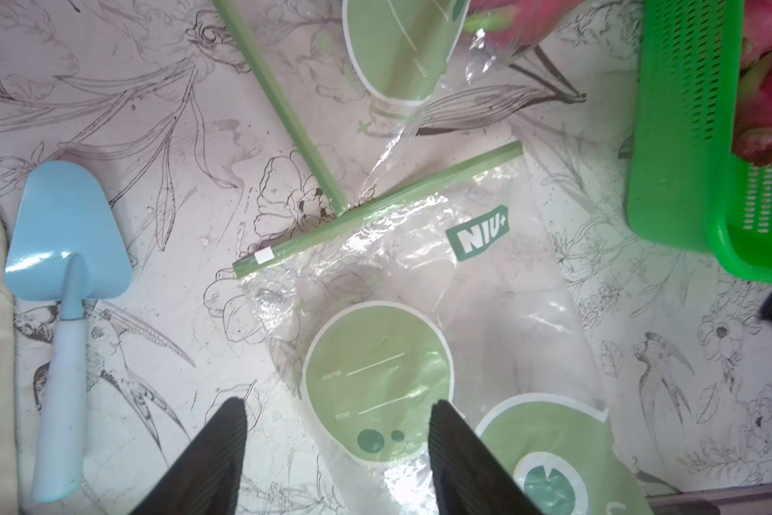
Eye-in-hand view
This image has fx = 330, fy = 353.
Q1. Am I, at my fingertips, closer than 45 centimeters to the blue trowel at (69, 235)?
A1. Yes

